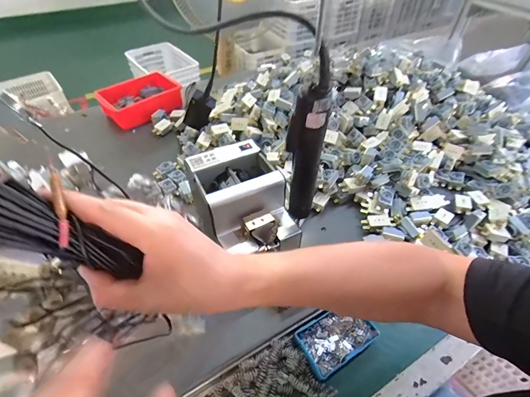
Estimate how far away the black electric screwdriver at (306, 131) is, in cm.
36.2
